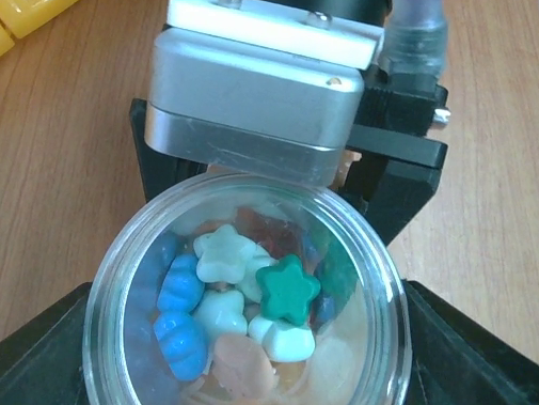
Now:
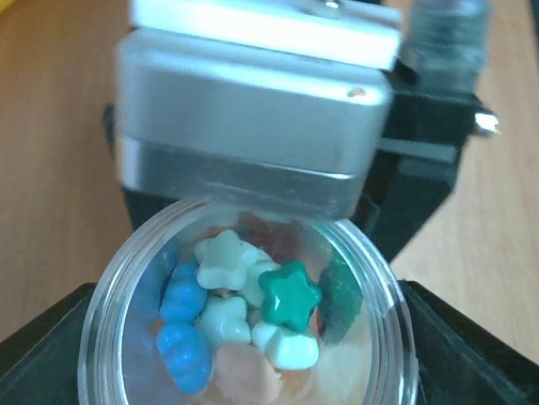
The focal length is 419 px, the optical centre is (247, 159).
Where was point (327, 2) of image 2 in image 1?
moved
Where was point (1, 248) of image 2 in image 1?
[30, 236]
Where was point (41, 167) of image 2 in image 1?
[74, 162]
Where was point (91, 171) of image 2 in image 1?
[120, 169]
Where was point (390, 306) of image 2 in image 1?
moved
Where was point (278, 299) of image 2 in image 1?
moved
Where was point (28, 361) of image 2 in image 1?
on the gripper
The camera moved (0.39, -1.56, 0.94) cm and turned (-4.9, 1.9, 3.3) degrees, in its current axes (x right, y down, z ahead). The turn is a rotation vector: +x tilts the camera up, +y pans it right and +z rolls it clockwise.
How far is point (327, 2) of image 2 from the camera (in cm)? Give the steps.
Same point in image 1: it moved, so can't triangulate
Depth ≈ 7.6 cm
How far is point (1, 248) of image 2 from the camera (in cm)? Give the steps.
Same point in image 1: (30, 236)
Lens distortion: small
Corrected for the turn = (30, 236) rotated by (4.9, -1.9, -3.3) degrees = (19, 213)
Parallax in y = 213 − 248 = -35 px
Pixels from centre = 213 − 159 = 54 px
Depth = (focal length × move down − pixels from centre × move ahead) ÷ parallax = (419 × (-1.56) − 54 × 0.94) ÷ (-35) = (-653.64 − 50.76) ÷ (-35) = -704.4 ÷ (-35) = 20.1 cm
